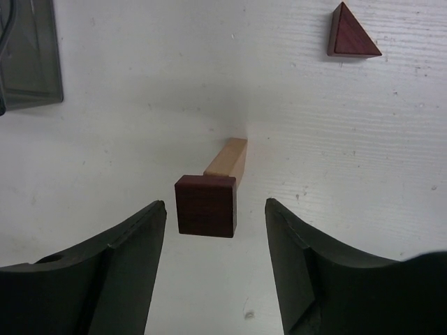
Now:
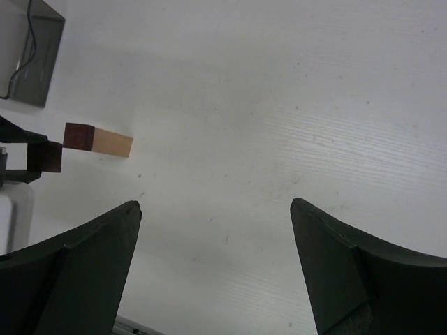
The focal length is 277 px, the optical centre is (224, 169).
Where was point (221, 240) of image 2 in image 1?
hidden
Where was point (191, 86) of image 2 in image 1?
[362, 22]
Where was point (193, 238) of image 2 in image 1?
hidden
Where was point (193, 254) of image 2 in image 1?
hidden
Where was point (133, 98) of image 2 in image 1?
[237, 62]
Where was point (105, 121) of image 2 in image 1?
[186, 112]
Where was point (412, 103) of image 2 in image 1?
out of view
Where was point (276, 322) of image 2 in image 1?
out of view
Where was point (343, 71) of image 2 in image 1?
out of view
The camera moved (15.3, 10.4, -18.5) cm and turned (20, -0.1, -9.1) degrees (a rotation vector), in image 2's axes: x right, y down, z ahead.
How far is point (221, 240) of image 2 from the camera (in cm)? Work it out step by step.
Same point in image 1: hidden, so can't triangulate
Estimated depth ≈ 37.4 cm
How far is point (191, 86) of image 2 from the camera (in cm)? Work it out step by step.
Same point in image 1: (362, 22)
Lens distortion: small
With the camera's turn undone = (362, 22) rotated by (-20, 0.1, 9.1) degrees = (361, 150)
Parallax in x = 361 − 191 = 170 px
Pixels from centre = 361 − 224 = 137 px
Depth = (focal length × move right − pixels from centre × move ahead) ÷ parallax = (277 × 15.3 − 137 × (-18.5)) ÷ 170 = (4238.1 − (-2534.5)) ÷ 170 = 6772.6 ÷ 170 = 39.8 cm
